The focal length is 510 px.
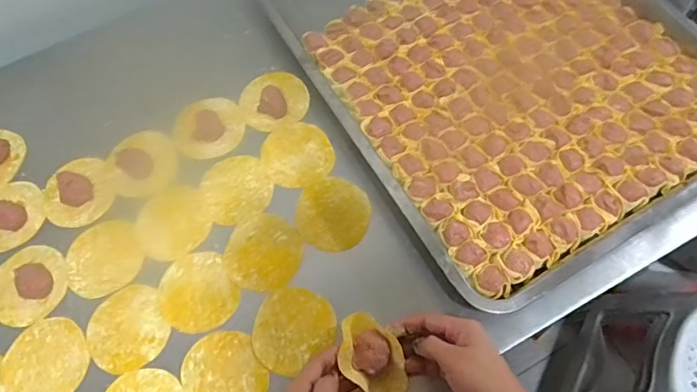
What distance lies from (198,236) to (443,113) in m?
0.29

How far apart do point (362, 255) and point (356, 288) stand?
1.40 inches

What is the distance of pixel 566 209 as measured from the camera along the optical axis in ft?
1.65

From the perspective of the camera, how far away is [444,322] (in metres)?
0.44

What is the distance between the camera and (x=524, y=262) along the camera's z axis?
1.567 ft

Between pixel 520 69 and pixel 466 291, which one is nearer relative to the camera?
pixel 466 291

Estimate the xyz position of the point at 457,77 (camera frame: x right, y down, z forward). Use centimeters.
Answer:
(12.2, -13.3, 57.0)

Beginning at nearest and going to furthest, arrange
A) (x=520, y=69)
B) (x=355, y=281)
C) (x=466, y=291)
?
(x=466, y=291)
(x=355, y=281)
(x=520, y=69)

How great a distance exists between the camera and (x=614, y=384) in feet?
3.90

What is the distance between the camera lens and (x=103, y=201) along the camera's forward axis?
1.849 ft

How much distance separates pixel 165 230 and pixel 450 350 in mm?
320

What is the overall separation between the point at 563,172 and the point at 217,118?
38.2 cm

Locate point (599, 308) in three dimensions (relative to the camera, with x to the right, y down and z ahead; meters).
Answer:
(0.514, 0.231, 1.042)

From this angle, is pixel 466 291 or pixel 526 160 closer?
pixel 466 291

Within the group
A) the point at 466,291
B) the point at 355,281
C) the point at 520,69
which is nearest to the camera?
the point at 466,291

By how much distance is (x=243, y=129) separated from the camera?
0.59m

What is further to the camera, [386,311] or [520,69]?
[520,69]

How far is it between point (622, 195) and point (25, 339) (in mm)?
612

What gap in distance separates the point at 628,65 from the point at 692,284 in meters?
0.65

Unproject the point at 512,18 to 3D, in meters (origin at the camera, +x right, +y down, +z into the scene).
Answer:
(0.195, -0.211, 0.605)

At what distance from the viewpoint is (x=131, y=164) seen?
1.863ft

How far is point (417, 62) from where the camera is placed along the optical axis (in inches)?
22.92

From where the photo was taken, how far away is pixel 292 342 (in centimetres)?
49.2
